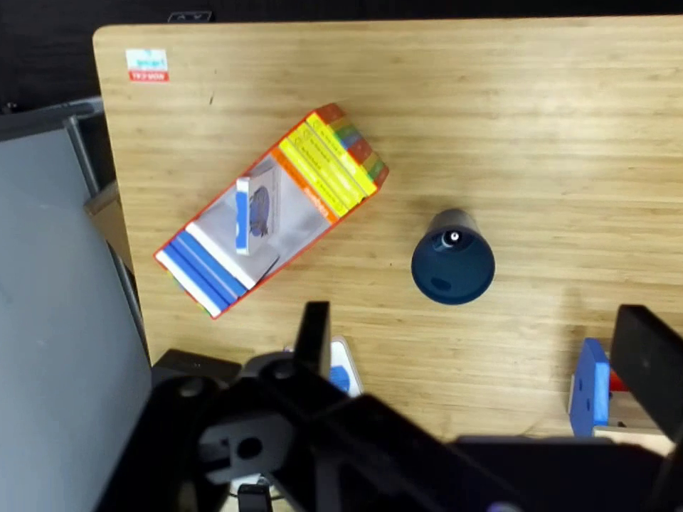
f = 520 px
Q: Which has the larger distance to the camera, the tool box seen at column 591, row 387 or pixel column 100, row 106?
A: pixel column 100, row 106
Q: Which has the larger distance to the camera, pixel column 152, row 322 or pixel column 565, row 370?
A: pixel column 152, row 322
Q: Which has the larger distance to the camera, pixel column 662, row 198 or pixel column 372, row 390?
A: pixel column 372, row 390
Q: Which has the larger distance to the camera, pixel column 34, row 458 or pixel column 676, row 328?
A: pixel column 34, row 458
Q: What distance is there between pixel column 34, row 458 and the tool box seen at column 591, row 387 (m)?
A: 1.254m
